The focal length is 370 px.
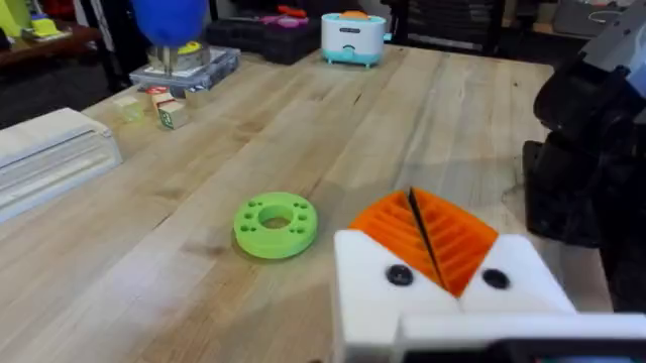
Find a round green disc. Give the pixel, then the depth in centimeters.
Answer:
(275, 222), 40.6 centimeters

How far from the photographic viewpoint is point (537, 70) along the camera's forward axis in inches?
31.31

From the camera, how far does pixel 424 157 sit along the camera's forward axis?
0.518 meters

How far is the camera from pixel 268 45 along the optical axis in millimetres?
786

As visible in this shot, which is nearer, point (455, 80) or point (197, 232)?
point (197, 232)

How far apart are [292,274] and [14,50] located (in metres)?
1.353

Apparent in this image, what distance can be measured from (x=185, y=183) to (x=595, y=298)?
0.456m

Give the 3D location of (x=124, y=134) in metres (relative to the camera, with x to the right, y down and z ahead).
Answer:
(-0.299, -0.078, 0.562)

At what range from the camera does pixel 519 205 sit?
43.9cm

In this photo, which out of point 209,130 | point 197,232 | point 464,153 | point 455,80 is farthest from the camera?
point 455,80

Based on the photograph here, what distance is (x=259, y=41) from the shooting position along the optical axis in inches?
31.32

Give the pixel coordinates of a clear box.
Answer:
(187, 75)

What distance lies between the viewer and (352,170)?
1.613ft

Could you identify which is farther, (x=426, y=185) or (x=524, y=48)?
(x=524, y=48)

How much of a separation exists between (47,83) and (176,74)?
2975mm

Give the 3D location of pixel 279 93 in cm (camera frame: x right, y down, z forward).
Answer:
(-7.7, -17.2, 68.7)

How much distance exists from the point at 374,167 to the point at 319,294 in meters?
0.216

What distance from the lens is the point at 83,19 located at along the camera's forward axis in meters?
3.050

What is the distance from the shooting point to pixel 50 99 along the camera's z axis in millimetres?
2681
